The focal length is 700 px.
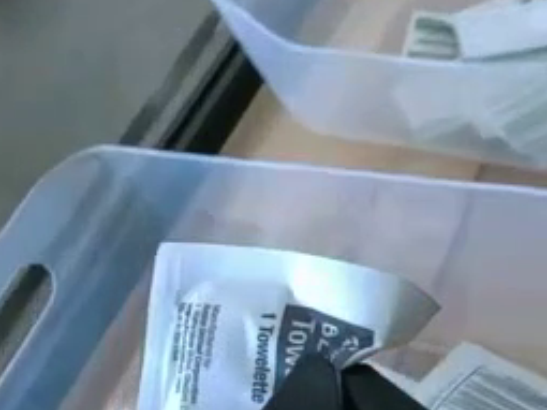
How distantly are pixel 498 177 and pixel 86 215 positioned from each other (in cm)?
15.8

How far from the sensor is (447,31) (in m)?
0.31

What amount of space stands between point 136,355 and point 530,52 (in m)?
0.20

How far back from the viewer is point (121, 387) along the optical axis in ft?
0.89

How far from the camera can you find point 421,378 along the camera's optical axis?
0.23 metres

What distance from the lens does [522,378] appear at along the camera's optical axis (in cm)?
20.7

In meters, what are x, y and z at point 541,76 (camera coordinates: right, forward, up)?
(0.098, 0.258, 0.047)

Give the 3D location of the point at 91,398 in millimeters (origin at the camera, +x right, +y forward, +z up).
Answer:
(-73, 274, -78)

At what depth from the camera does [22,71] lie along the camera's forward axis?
7.475 feet

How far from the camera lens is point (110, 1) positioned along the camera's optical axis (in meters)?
2.35

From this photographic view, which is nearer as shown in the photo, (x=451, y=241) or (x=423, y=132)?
(x=451, y=241)

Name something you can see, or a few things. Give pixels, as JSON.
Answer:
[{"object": "square white packet", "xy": [232, 361]}]

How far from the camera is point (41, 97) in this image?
7.032 ft

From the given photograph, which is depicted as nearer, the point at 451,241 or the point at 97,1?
the point at 451,241

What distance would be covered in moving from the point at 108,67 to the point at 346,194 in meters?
2.01

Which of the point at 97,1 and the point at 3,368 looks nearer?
the point at 3,368

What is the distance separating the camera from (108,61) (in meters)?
2.13

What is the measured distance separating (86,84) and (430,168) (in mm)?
1936
